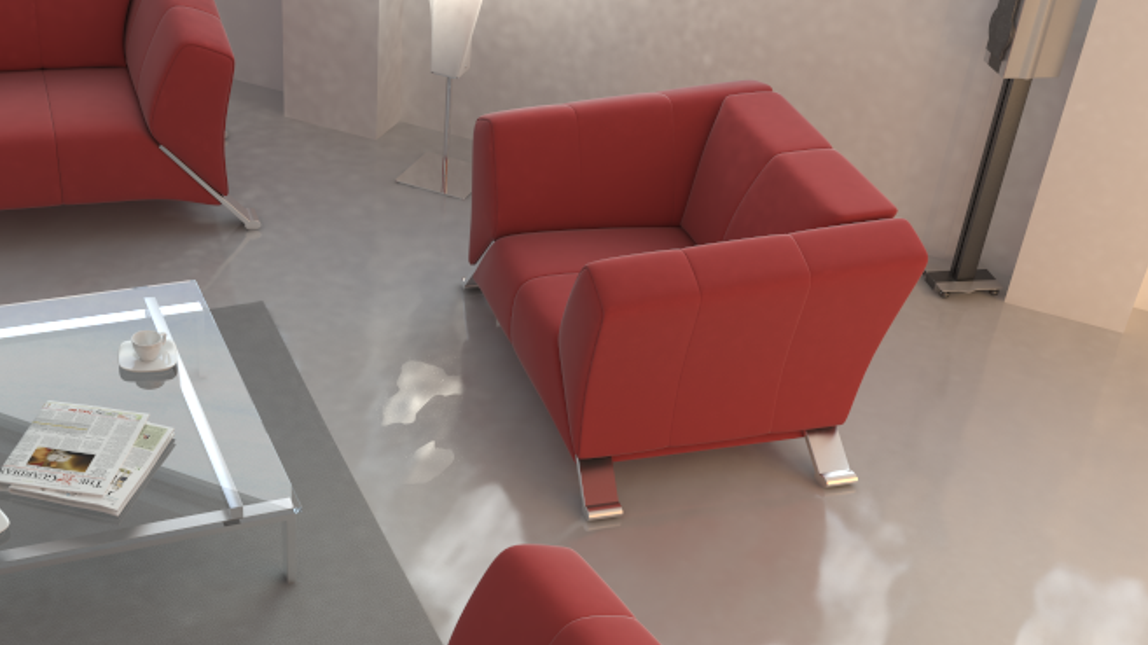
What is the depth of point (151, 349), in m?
4.060
